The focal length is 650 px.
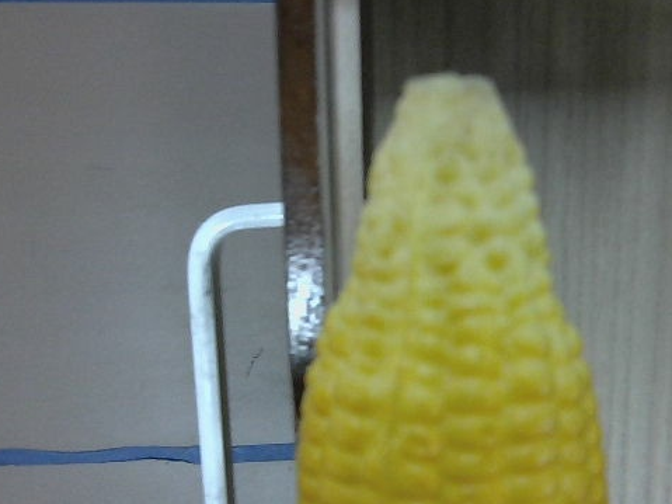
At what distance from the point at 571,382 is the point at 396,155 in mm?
46

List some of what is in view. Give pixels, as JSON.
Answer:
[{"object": "metal handle", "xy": [205, 369]}]

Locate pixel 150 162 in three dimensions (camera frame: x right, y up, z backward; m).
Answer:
(-0.097, 0.047, -0.348)

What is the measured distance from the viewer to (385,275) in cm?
10.0

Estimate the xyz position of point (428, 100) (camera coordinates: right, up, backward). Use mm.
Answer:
(15, 25, -109)

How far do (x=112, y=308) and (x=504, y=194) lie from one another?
0.29m

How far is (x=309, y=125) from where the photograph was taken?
0.528 feet

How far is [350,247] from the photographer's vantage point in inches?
6.90

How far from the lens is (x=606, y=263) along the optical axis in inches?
9.19

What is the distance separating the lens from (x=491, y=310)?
96mm

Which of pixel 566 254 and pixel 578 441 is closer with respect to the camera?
pixel 578 441

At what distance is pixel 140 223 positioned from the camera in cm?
35.2

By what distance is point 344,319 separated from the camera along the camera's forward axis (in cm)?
10.3

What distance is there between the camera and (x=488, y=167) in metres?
0.10

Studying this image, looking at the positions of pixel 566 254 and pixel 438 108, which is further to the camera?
pixel 566 254

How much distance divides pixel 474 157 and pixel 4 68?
1.034ft

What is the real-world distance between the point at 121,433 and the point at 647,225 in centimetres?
28.8

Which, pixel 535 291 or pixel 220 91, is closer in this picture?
pixel 535 291
